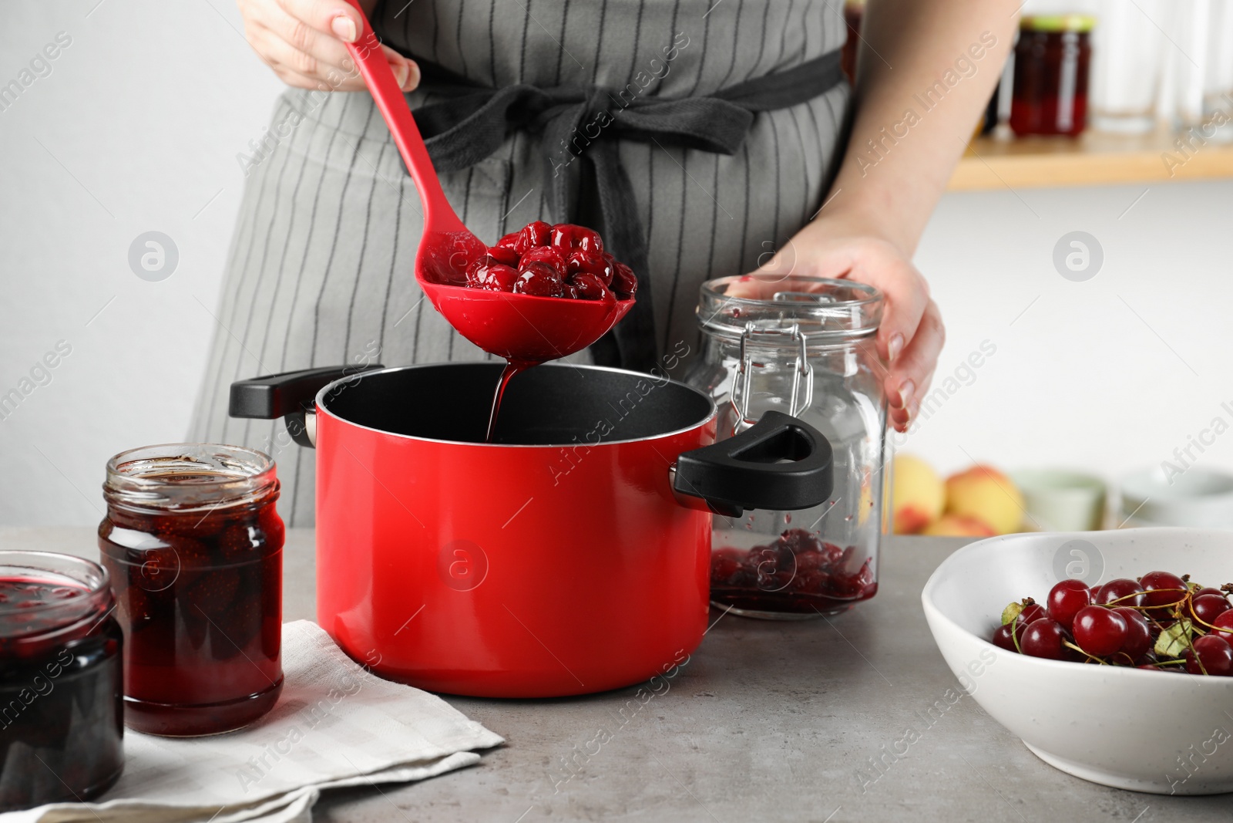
The Euclidean distance from the red cooking pot at (522, 516) to the spot at pixel (533, 631) measures 0.06 metres.
Along the camera's viewing axis, the spot at pixel (1133, 348) is 1.99 metres out.
Weighing the spot at pixel (1047, 262) against the red cooking pot for camera distance, the nearer is the red cooking pot.
From where the picture was taken, the blurred fruit at (915, 495) is about 1.80 metres away.
The spot at pixel (356, 447) sits 0.85 metres from the camera.
